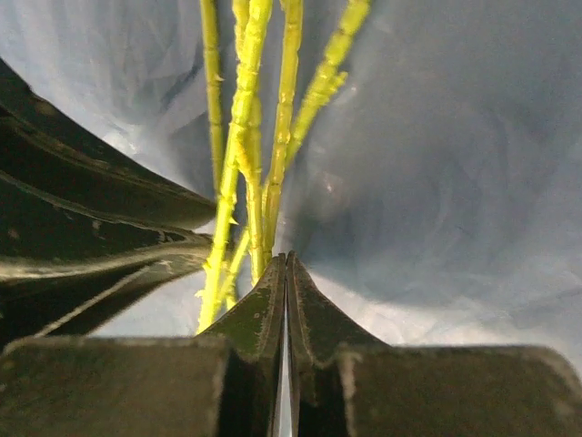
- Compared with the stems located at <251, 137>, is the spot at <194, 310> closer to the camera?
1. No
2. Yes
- 1
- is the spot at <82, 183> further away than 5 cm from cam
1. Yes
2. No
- 1
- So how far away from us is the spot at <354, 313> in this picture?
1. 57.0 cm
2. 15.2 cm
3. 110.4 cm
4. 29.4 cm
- 2
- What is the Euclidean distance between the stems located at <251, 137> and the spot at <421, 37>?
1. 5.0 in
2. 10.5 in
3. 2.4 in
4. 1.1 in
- 3
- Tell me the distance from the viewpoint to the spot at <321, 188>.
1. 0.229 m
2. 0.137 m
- 2
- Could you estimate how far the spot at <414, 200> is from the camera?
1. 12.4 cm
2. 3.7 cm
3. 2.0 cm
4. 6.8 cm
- 1
